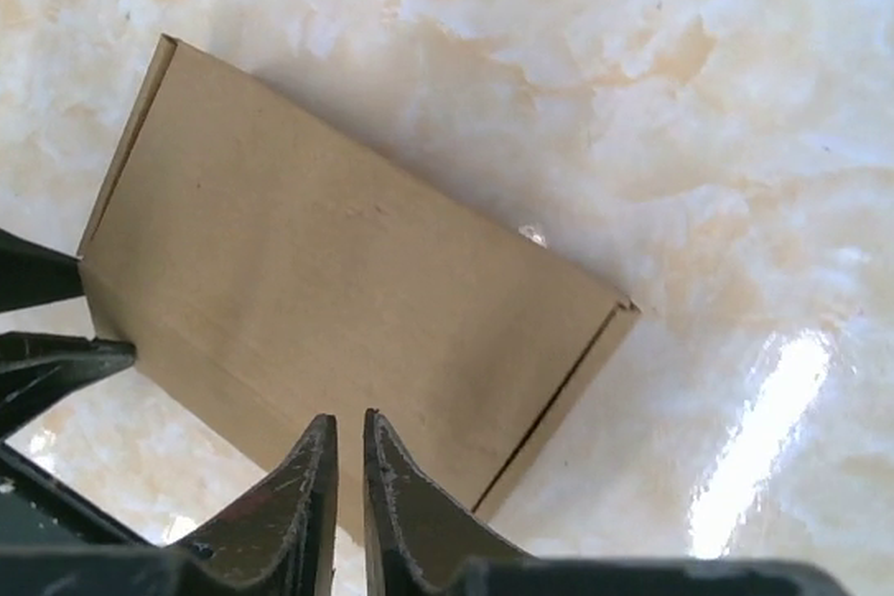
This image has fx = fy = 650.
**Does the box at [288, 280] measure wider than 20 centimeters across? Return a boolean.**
false

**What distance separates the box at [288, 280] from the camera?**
Its depth is about 212 millimeters.

